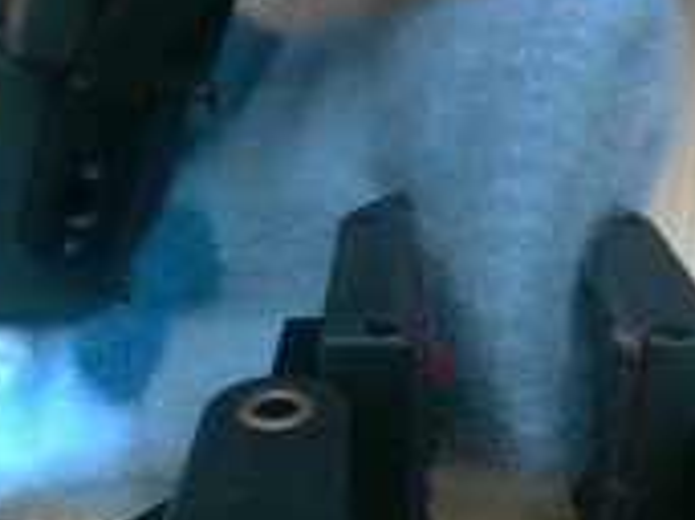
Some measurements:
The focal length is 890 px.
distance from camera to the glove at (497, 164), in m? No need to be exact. 0.09 metres.
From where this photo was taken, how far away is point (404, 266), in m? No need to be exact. 0.08 metres.
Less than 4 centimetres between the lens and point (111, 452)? No.
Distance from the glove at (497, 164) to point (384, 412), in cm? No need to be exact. 3 centimetres.
